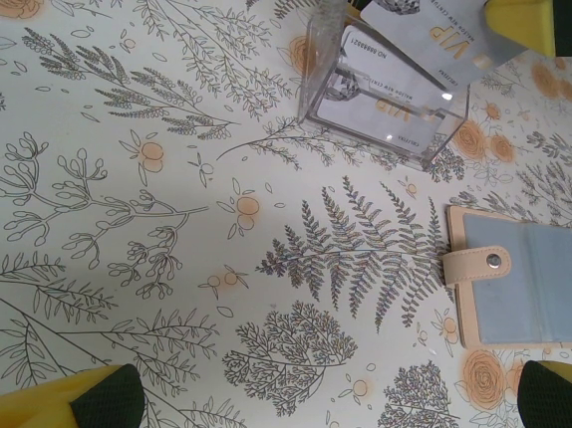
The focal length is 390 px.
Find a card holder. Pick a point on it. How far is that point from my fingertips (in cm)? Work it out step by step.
Where the fingertips would meet: at (329, 381), depth ≈ 9.4 cm
Card holder: at (523, 289), depth ≈ 28.7 cm
Forward = object depth - fingertip depth = 28.7 - 9.4 = 19.3 cm
Right of the fingertips ≈ 14.8 cm
Down from the fingertips ≈ 0.3 cm
Straight-line distance = √(forward² + right² + down²) = √(19.3² + 14.8² + 0.3²) = 24.3 cm
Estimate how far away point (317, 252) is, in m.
0.23
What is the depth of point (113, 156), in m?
0.20
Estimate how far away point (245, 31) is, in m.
0.26
